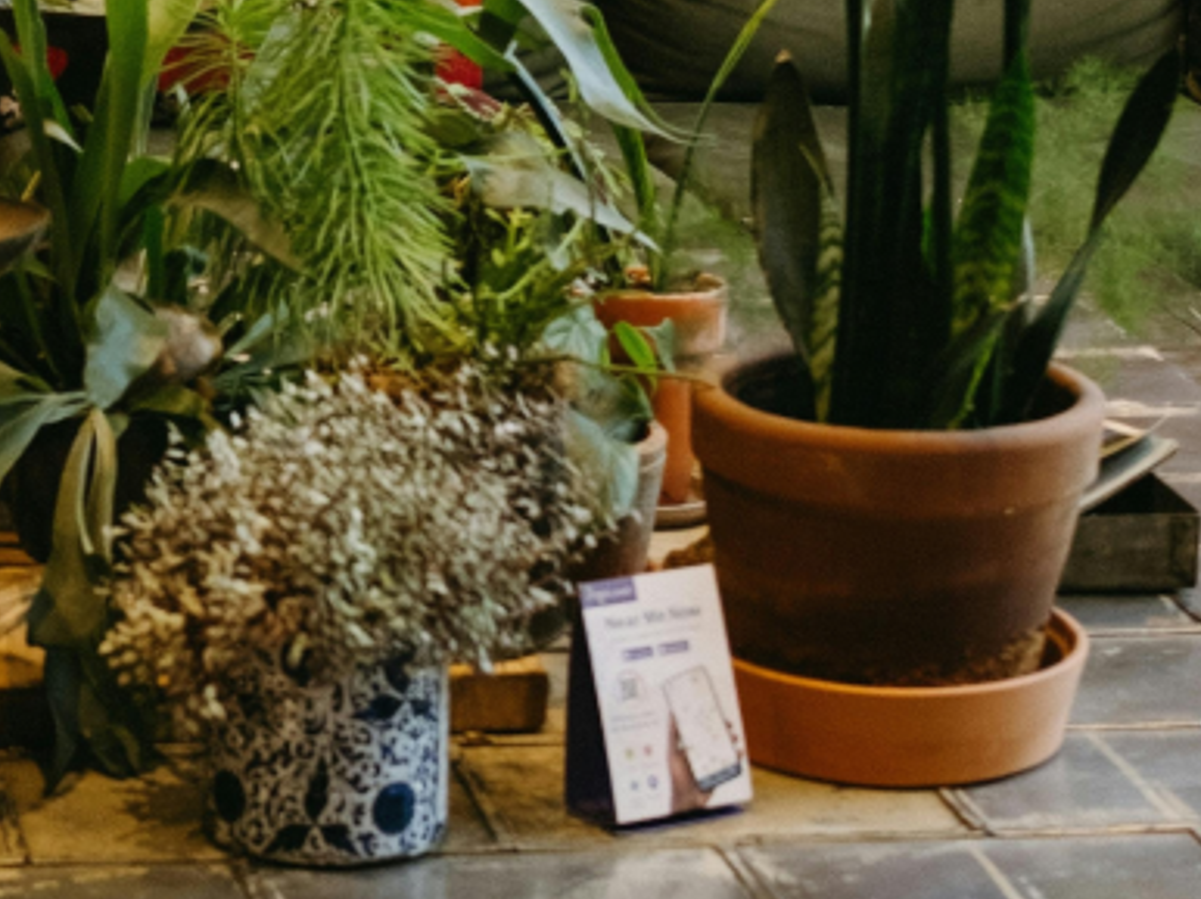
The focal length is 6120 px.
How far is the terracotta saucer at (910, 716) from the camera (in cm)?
376.9
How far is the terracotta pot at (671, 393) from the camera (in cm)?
402.7
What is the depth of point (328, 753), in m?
3.64
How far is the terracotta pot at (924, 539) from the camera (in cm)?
374.6
